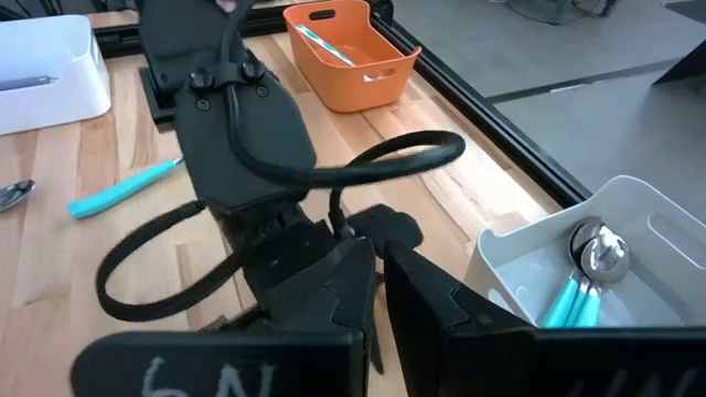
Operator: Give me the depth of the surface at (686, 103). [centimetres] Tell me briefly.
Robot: It's 215.2 centimeters away.
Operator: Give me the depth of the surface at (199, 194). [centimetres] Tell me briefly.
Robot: It's 15.5 centimeters away.
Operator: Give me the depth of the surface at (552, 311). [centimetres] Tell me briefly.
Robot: It's 30.0 centimeters away.
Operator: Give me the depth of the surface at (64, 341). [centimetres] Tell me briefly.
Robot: It's 28.1 centimeters away.
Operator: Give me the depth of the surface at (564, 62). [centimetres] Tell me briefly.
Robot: It's 241.6 centimeters away.
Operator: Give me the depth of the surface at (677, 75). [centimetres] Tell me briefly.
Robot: It's 226.2 centimeters away.
